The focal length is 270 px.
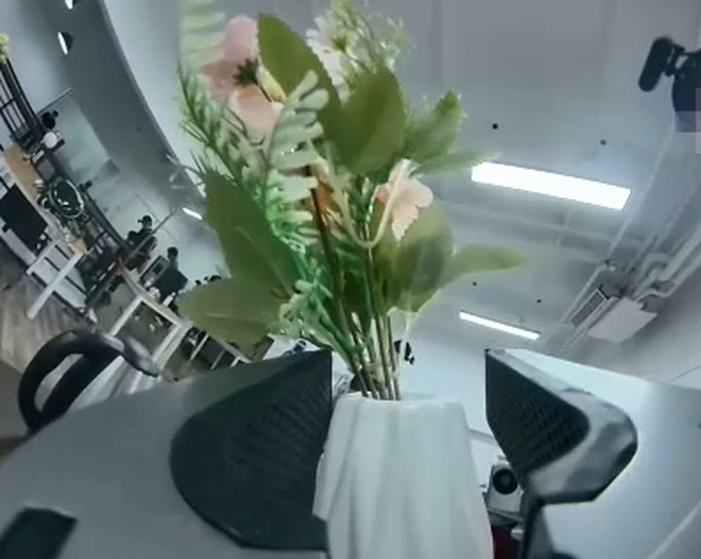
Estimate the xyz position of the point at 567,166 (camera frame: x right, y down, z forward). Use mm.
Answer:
(1999, -1000, 1815)

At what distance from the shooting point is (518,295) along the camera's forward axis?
3.445m

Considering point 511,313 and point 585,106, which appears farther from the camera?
point 511,313

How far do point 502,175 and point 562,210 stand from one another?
3.922 ft

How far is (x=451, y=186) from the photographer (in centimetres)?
269.0

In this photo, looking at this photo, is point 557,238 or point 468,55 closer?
point 468,55

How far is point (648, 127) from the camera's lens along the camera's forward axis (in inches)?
42.24

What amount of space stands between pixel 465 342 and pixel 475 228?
103.23 inches

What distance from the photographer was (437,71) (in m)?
1.845

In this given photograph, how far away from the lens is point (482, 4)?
1194 mm

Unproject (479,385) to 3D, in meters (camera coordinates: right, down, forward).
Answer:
(2.089, 1.885, 4.179)

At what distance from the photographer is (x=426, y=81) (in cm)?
198.2

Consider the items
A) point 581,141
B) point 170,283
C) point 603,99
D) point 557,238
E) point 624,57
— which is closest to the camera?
point 624,57

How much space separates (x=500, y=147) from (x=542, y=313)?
8.916 ft

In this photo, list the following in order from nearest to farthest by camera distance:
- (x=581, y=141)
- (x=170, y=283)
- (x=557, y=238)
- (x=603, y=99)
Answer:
(x=603, y=99), (x=581, y=141), (x=557, y=238), (x=170, y=283)

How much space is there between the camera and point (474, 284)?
378.1cm

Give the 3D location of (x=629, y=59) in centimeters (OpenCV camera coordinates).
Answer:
(193.5, -151.6, 82.5)

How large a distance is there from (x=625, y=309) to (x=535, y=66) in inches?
101.51

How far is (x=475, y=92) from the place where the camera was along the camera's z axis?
1.810 meters

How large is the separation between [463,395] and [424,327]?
4.864ft

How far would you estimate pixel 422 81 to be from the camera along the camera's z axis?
1.999m

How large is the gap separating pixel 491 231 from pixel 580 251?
106.9cm

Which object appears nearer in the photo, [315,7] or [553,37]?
[553,37]
